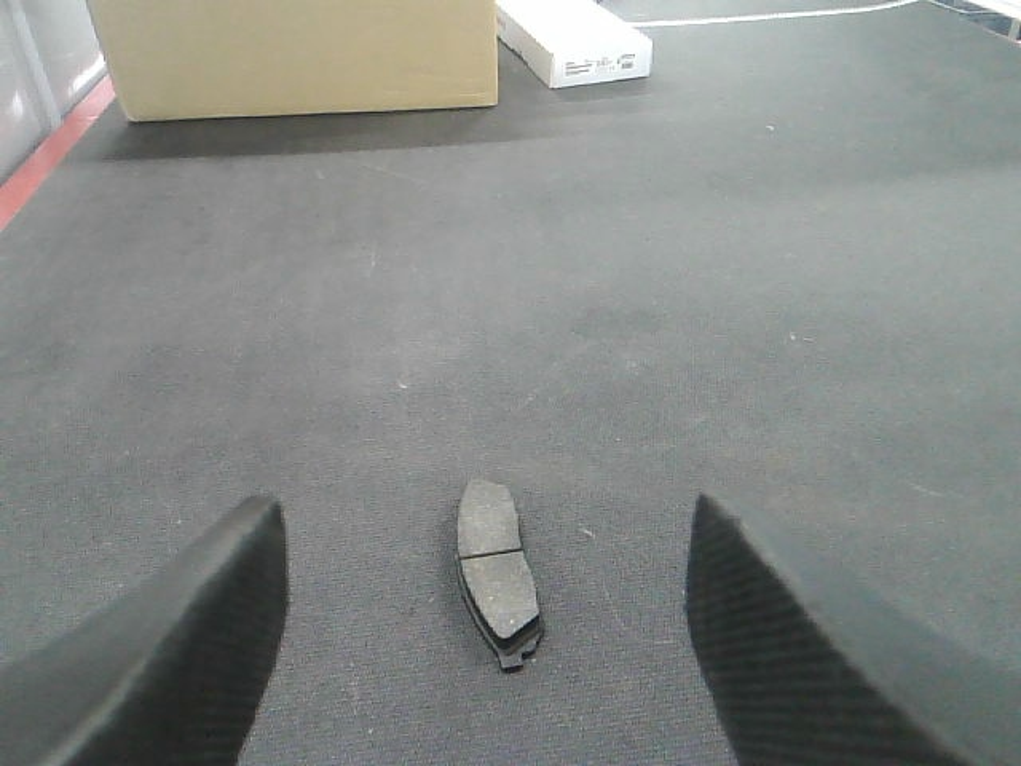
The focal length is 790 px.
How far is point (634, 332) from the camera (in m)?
0.57
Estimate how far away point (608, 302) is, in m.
0.60
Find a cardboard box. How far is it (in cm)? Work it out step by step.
Pixel: (185, 59)
Edges: (107, 60), (495, 60)
Span in pixels = 495 - 107 = 388 px
True span: about 44.2 cm
Distance = focal length * true span / span in pixels = 790 * 44.2 / 388 = 90.0 cm
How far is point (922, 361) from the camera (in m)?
0.53
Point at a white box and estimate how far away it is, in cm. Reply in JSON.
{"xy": [568, 40], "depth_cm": 102.8}
